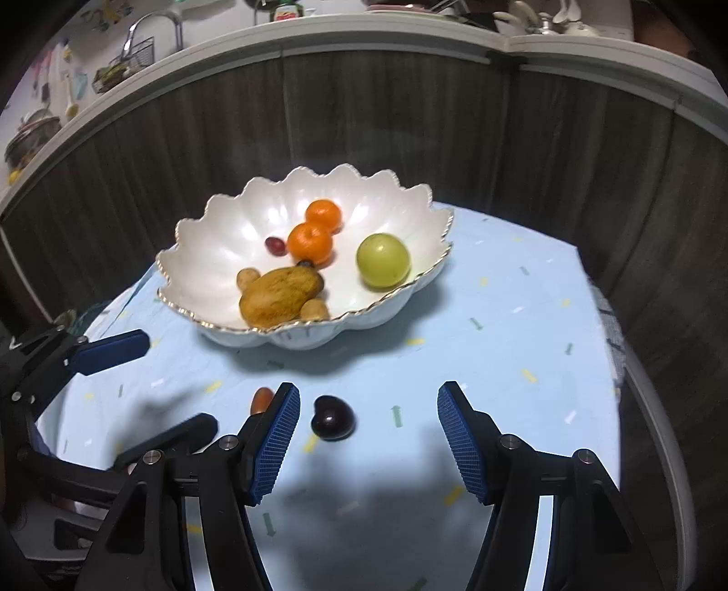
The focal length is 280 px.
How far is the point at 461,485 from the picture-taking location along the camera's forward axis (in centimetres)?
14.2

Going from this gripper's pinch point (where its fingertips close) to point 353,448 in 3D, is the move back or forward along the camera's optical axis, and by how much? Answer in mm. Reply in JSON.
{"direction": "forward", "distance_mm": 35}

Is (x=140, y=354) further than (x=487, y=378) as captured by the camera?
No

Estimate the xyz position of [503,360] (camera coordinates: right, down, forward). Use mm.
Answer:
(109, 38, 206)

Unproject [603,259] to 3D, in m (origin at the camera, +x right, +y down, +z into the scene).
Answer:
(0.336, -0.076, 0.292)

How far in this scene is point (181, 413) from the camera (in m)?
0.175

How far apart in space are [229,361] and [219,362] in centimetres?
1.0

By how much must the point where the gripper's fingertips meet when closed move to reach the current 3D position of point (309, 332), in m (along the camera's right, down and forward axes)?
(-0.035, -0.025, 0.030)

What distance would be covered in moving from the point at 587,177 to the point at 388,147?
0.367 meters

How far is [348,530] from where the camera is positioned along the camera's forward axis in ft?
0.413

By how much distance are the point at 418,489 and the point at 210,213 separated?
34.4cm

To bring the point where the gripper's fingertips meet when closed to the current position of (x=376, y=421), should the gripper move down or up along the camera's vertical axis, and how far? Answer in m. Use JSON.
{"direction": "down", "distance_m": 0.036}

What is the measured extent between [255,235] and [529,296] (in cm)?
32.6

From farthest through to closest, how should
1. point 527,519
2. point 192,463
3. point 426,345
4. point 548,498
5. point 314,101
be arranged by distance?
1. point 314,101
2. point 426,345
3. point 548,498
4. point 192,463
5. point 527,519

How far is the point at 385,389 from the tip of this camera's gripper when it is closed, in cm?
6.9

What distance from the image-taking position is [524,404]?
0.176 m

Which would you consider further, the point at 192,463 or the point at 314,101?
the point at 314,101

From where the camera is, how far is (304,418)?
0.590ft

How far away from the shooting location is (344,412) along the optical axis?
16.4 centimetres

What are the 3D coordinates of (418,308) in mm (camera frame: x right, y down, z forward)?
(46, -4, 251)

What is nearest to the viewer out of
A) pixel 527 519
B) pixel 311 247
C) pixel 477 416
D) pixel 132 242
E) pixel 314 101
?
pixel 527 519

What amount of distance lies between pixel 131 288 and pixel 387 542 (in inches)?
15.89

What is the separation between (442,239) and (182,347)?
0.838ft

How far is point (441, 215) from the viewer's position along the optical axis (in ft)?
0.810

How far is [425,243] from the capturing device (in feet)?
0.832

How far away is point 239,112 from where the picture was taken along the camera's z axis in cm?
38.1

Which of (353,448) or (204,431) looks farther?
(353,448)
